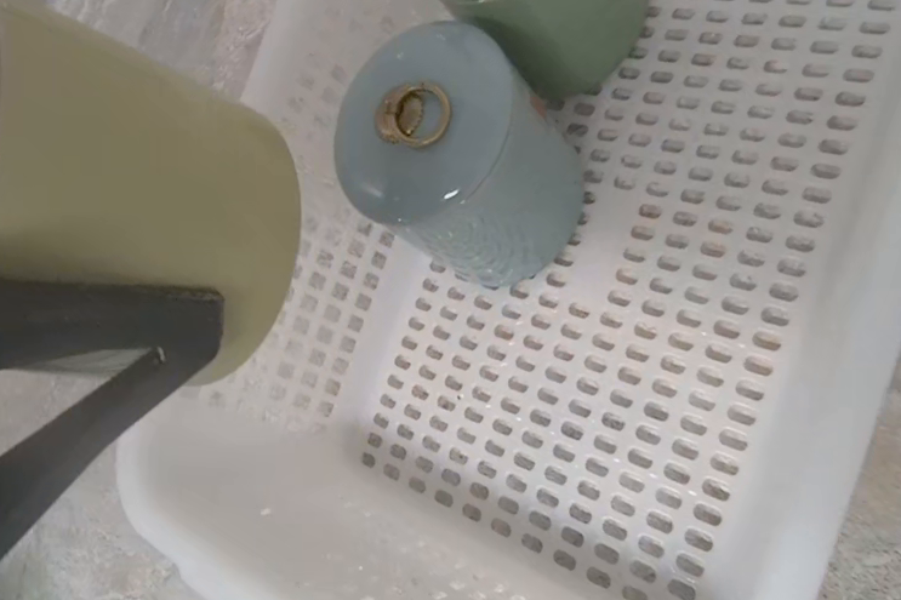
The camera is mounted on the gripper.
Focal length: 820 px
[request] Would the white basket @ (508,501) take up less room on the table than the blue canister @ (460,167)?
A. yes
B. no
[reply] B
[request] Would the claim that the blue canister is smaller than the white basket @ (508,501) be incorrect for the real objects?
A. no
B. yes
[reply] A
